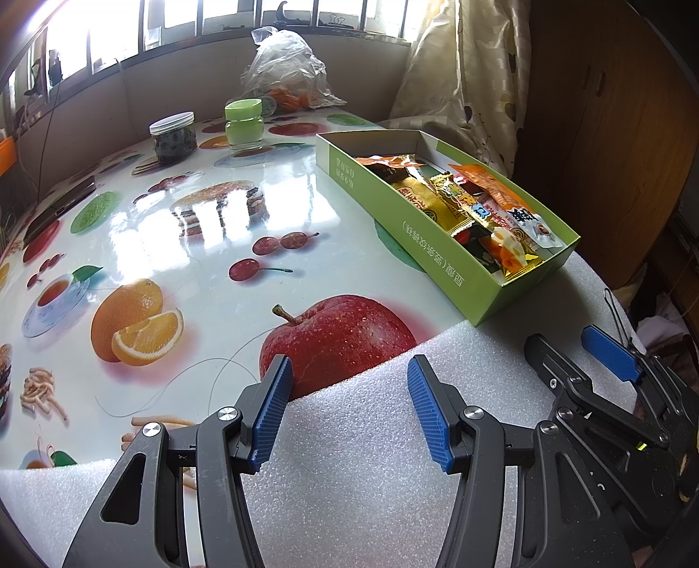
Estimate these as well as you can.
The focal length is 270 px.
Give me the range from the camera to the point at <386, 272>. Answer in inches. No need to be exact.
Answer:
It's about 7 inches away.
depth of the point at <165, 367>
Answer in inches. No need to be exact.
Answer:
It's 5 inches away.
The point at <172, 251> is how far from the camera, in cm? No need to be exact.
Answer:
Depth: 17 centimeters.
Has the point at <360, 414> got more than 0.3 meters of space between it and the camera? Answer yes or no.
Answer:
no
